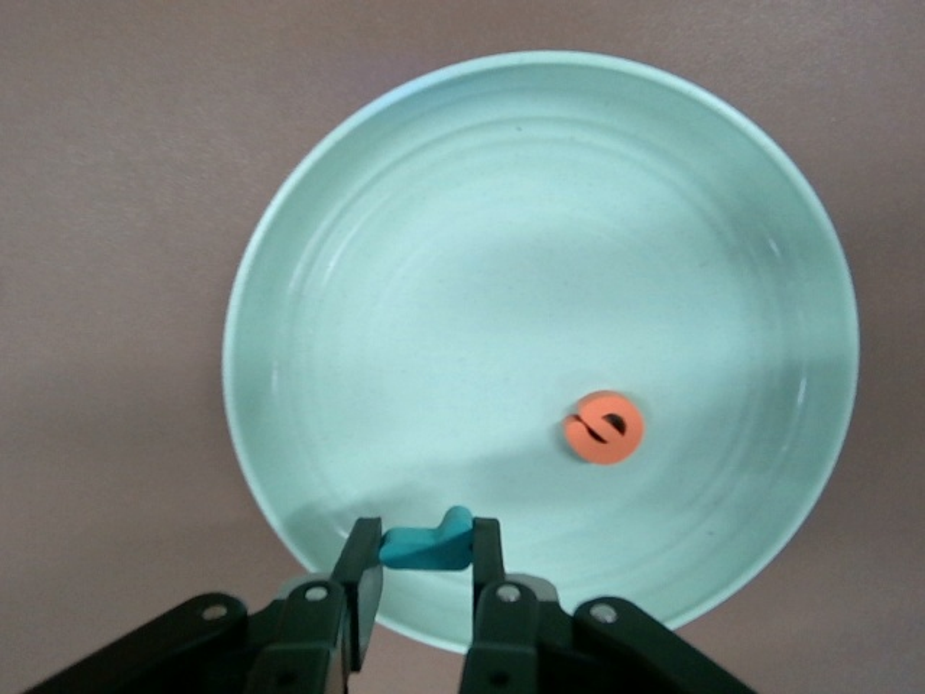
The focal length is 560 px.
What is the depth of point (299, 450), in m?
0.194
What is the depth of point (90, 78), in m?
0.178
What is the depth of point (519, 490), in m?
0.208
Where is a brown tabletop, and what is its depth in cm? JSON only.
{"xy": [114, 174], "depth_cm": 18.5}
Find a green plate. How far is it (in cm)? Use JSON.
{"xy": [434, 216], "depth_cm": 18.4}
